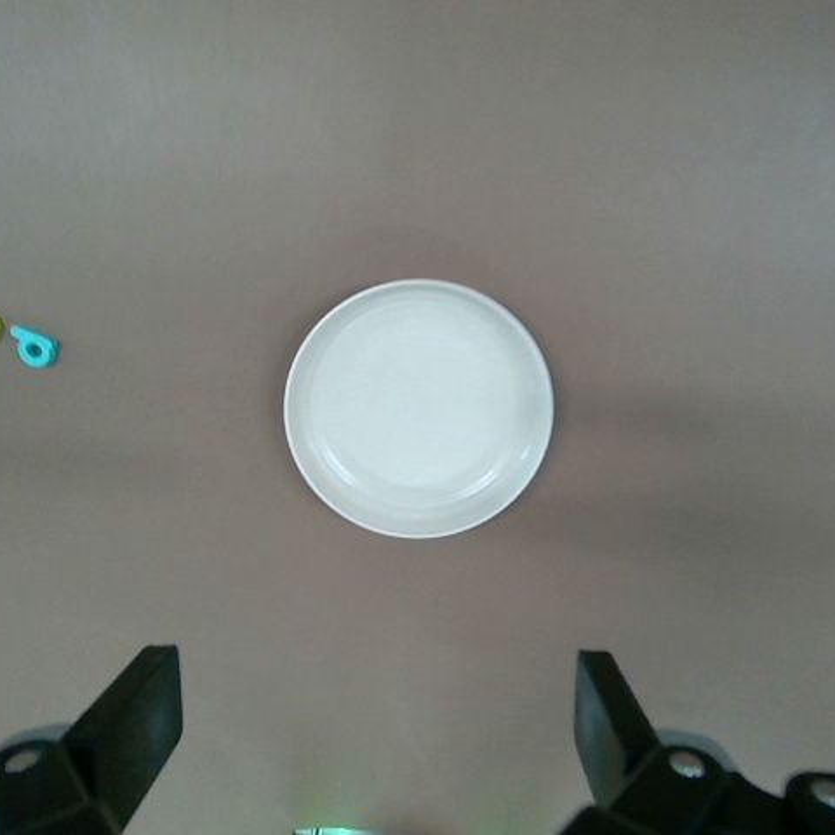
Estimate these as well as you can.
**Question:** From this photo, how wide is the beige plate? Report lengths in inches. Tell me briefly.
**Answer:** Around 7.9 in across.

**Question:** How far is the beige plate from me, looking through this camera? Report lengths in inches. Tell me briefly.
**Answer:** 20.3 in.

